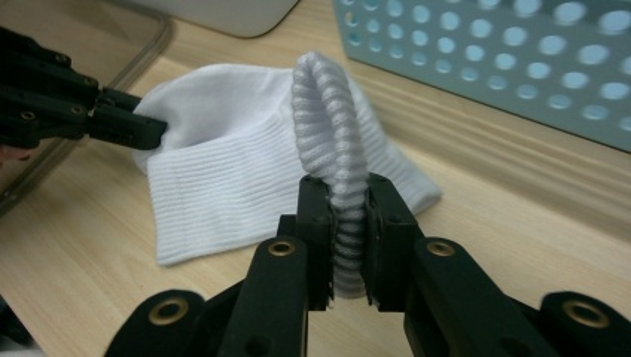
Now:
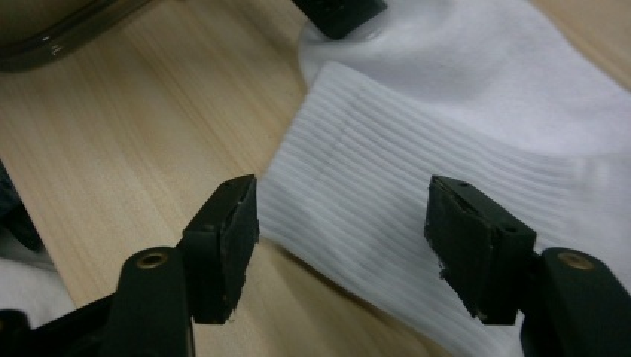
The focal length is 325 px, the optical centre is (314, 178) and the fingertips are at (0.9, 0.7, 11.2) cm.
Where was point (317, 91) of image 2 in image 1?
[152, 175]
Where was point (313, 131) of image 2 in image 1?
[164, 194]
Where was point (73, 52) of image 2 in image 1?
[24, 198]
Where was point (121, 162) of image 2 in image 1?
[70, 262]
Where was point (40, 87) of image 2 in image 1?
[9, 228]
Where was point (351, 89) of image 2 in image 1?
[167, 161]
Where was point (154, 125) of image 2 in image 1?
[85, 232]
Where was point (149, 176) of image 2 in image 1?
[91, 267]
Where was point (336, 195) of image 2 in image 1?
[198, 213]
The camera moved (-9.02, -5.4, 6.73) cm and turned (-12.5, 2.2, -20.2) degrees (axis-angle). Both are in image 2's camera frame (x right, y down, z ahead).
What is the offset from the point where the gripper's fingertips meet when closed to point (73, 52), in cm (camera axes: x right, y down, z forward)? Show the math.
In image 1: (24, 198)
Lens distortion: small
With the camera's turn undone = (24, 198) rotated by (12.5, -2.2, 20.2) degrees = (11, 14)
Disparity in x = 11 - 73 = -62 px
Pixels from centre = 11 - 314 = -303 px
Depth = (focal length * move right - pixels from centre * move ahead) / disparity = (325 * (-9.02) - (-303) * 6.73) / (-62) = (-2931.5 - (-2039.19)) / (-62) = -892.31 / (-62) = 14.4 cm
Right of the camera = (x - centre x) * depth / focal length = (73 - 314) * 14.4 / 325 = -10.7 cm
Down from the camera = (y - centre y) * depth / focal length = (52 - 178) * 14.4 / 325 = -5.6 cm
Offset = (right, down, depth) - fingertips = (-10.7, -5.6, 14.4) - (0.9, 0.7, 11.2) = (-11.6, -6.3, 3.2) cm
Between the fingers? no
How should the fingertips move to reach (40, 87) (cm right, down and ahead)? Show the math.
In image 1: (9, 228)
Lens distortion: small
With the camera's turn undone = (9, 228) rotated by (12.5, -2.2, 20.2) degrees = (-10, 41)
Disparity in x = -10 - 40 = -50 px
Pixels from centre = -10 - 314 = -324 px
Depth = (focal length * move right - pixels from centre * move ahead) / disparity = (325 * (-9.02) - (-324) * 6.73) / (-50) = (-2931.5 - (-2180.52)) / (-50) = -750.98 / (-50) = 15.0 cm
Right of the camera ~ -12.8 cm
Down from the camera ~ -4.3 cm
Offset = (right, down, depth) - fingertips = (-12.8, -4.3, 15.0) - (0.9, 0.7, 11.2) = (-13.7, -5.0, 3.8) cm
Between the fingers? no
